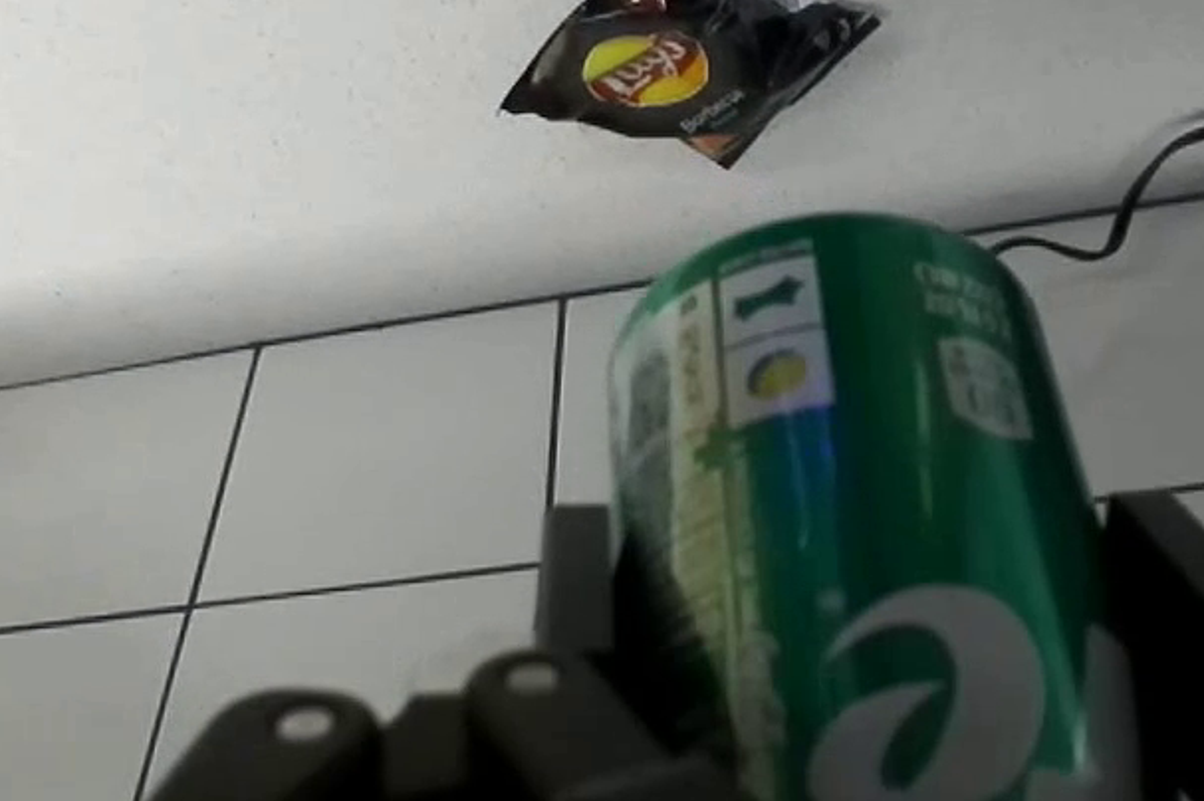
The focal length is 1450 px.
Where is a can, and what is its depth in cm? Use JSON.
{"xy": [851, 502], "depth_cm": 14.3}
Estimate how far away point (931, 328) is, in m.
0.156
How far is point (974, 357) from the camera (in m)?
0.155
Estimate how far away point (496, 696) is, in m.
0.121
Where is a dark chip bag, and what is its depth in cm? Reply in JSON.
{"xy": [693, 46], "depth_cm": 68.7}
